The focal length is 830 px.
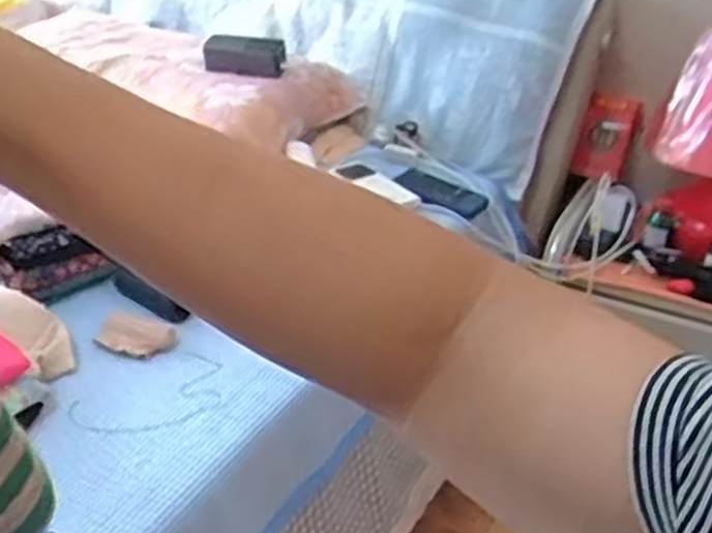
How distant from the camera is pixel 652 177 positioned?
1474 millimetres

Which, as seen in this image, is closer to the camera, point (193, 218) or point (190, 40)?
point (193, 218)

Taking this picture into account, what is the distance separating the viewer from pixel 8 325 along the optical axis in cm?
80.6

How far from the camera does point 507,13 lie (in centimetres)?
131.7

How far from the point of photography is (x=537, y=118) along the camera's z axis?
1368 millimetres

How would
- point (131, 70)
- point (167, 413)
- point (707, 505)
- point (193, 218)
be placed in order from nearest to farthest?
point (707, 505), point (193, 218), point (167, 413), point (131, 70)

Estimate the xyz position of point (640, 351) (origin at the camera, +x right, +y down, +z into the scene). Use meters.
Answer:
(0.116, 0.035, 0.338)

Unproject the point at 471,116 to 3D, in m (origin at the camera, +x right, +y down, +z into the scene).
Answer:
(0.192, -0.250, 1.377)

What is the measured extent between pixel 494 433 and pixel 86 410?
586 millimetres

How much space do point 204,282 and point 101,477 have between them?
0.467 metres

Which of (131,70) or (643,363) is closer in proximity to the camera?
(643,363)

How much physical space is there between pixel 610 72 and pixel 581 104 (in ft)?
0.256

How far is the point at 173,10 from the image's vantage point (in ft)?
5.425

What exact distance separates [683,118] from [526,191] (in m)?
0.279

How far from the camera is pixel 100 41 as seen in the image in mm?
1435

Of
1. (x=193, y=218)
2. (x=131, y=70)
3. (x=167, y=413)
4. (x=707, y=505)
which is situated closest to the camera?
(x=707, y=505)

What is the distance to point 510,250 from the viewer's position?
1.248 m

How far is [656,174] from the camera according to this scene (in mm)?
1467

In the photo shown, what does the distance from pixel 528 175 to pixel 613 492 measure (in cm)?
113.4

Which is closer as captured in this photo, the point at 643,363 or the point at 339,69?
the point at 643,363

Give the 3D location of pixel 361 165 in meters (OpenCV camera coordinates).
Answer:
(0.009, -0.161, 1.315)

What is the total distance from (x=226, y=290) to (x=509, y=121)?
1.095 m

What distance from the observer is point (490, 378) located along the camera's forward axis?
1.122 feet
